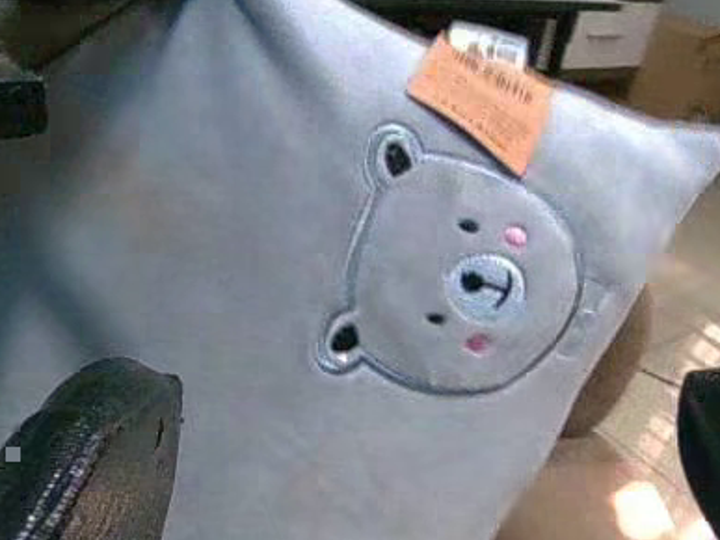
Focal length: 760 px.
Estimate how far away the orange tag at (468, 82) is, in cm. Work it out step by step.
Physical size ≈ 4.3 cm
Edge pixels: (426, 51), (541, 136)
Size in pixels = √((541 - 426)² + (136 - 51)²) = 143 px
Distance = focal length × physical size / size in pixels = 760 × 4.3 / 143 = 22.9 cm
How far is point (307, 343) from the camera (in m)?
0.235
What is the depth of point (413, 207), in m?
0.224
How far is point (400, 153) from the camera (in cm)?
22.1
